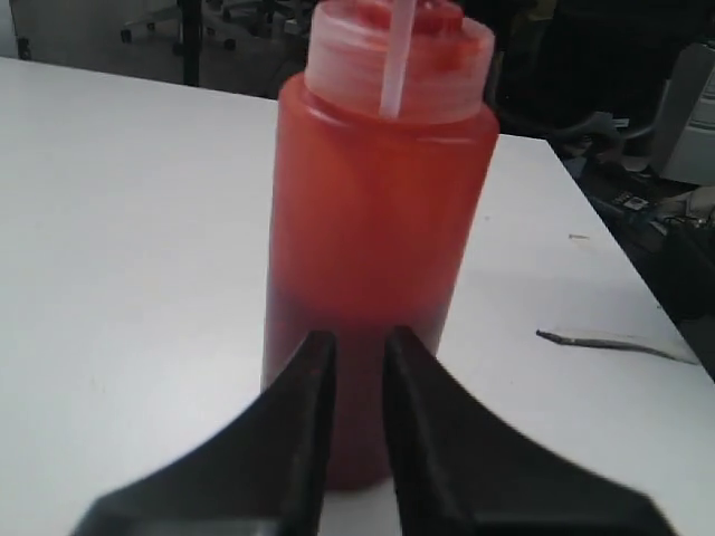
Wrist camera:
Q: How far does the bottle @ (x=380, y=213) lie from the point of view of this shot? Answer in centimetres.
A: around 15.3 cm
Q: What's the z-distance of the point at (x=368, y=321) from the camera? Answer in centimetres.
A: around 17.3 cm
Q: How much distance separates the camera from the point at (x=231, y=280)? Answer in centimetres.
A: around 31.6 cm
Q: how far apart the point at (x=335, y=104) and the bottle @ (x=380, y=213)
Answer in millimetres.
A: around 32 mm
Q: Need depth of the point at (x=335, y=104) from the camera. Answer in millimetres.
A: around 146 mm
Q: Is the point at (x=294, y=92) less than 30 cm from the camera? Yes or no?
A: yes
